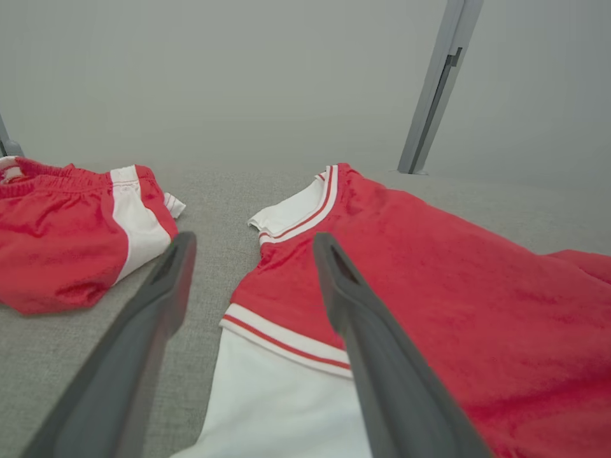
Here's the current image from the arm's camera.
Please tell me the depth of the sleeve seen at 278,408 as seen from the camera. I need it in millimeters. Around 167 millimeters.
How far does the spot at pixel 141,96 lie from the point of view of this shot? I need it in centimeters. Around 63.9 centimeters.
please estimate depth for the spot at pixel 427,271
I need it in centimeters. Around 25.3 centimeters.
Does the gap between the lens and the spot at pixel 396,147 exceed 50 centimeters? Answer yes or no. Yes.
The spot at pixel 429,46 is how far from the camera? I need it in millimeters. Around 610 millimeters.
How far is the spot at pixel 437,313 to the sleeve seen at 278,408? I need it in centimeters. Around 12.5 centimeters.
